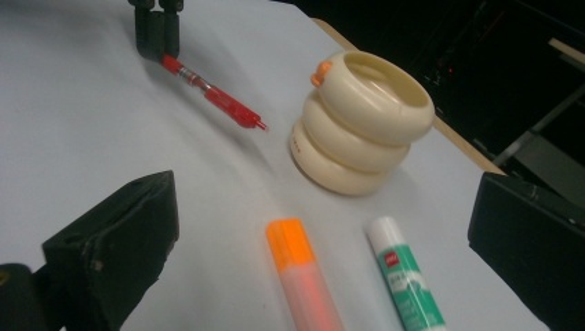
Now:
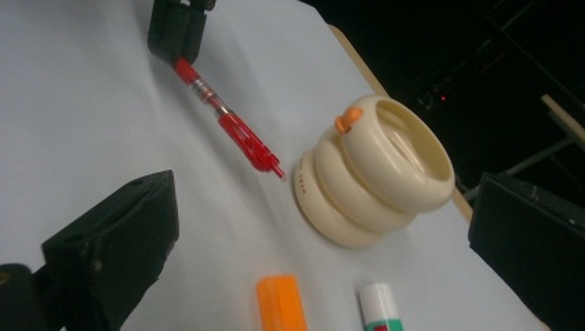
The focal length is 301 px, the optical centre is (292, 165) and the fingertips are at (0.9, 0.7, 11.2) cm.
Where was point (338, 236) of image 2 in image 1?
[340, 186]
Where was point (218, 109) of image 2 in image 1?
[203, 87]
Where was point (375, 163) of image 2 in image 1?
[351, 102]
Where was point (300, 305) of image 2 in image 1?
[306, 240]
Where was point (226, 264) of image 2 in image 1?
[235, 217]
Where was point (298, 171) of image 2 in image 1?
[292, 136]
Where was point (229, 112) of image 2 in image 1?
[212, 87]
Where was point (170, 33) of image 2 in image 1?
[152, 35]
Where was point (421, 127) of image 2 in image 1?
[397, 72]
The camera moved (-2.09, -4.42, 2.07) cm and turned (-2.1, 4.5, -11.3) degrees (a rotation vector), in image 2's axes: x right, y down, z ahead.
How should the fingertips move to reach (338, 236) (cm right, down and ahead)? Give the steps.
Same point in image 1: (340, 186)
Lens distortion: small
Corrected for the turn = (340, 186) rotated by (2.1, -4.5, 11.3) degrees = (312, 181)
Disparity in y = 181 - 236 = -55 px
Pixels from centre = 181 - 165 = 16 px
Depth = (focal length · move down - pixels from centre · move ahead) / disparity = (301 · (-4.42) - 16 · 2.07) / (-55) = (-1330.42 - 33.12) / (-55) = -1363.54 / (-55) = 24.8 cm
Right of the camera = (x - centre x) · depth / focal length = (338 - 292) · 24.8 / 301 = 3.8 cm
Down from the camera = (y - centre y) · depth / focal length = (236 - 165) · 24.8 / 301 = 5.8 cm
Offset = (right, down, depth) - fingertips = (3.8, 5.8, 24.8) - (0.9, 0.7, 11.2) = (2.9, 5.1, 13.6) cm
If I closed now, would that point be between the fingertips? no
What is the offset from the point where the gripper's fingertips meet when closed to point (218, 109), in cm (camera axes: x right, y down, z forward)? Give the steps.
Same point in image 1: (203, 87)
Lens distortion: small
Corrected for the turn = (203, 87) rotated by (2.1, -4.5, 11.3) degrees = (195, 54)
Disparity in y = 54 - 109 = -55 px
Pixels from centre = 54 - 165 = -111 px
Depth = (focal length · move down - pixels from centre · move ahead) / disparity = (301 · (-4.42) - (-111) · 2.07) / (-55) = (-1330.42 - (-229.77)) / (-55) = -1100.65 / (-55) = 20.0 cm
Right of the camera = (x - centre x) · depth / focal length = (218 - 292) · 20.0 / 301 = -4.9 cm
Down from the camera = (y - centre y) · depth / focal length = (109 - 165) · 20.0 / 301 = -3.7 cm
Offset = (right, down, depth) - fingertips = (-4.9, -3.7, 20.0) - (0.9, 0.7, 11.2) = (-5.8, -4.4, 8.8) cm
If I closed now, would that point be between the fingertips? no
